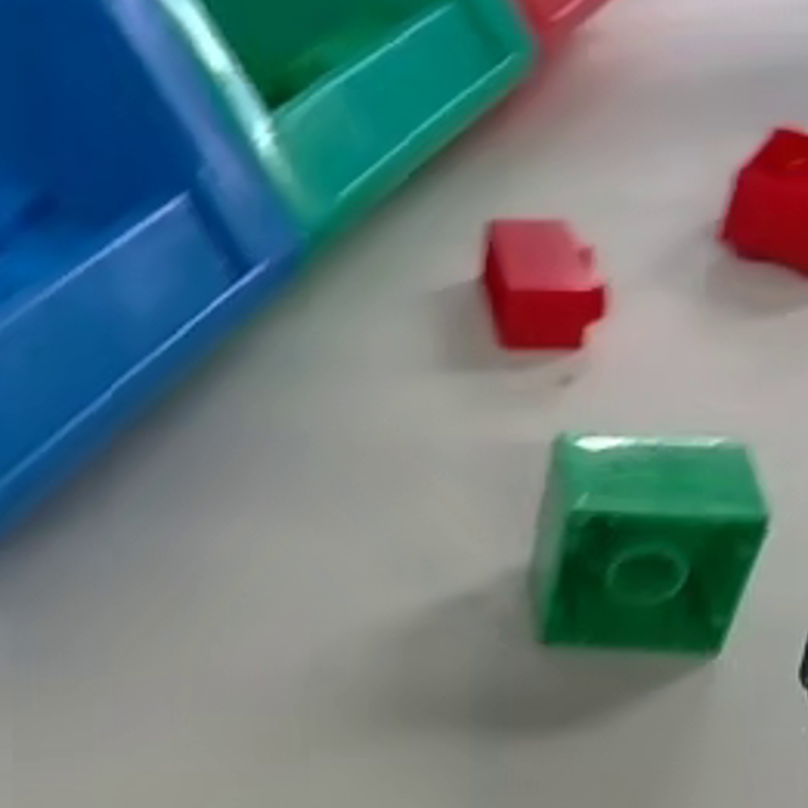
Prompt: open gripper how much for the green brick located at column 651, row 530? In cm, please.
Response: around 3.5 cm

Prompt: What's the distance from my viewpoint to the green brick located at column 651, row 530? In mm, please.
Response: around 193 mm

